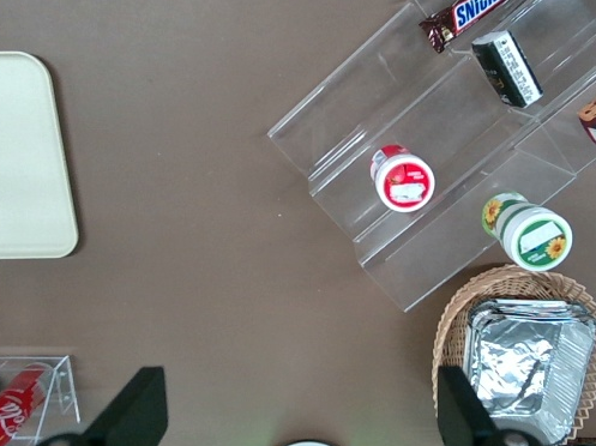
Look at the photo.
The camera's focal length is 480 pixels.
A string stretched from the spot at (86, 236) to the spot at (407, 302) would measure 42 centimeters.
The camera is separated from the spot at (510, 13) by 51 centimeters.
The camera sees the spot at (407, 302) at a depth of 54 centimeters.
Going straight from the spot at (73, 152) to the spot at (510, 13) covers 54 centimeters.
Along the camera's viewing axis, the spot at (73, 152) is 61 centimeters out.
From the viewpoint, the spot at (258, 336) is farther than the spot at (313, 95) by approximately 12 centimeters.
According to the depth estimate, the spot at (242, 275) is 66 centimeters from the camera.
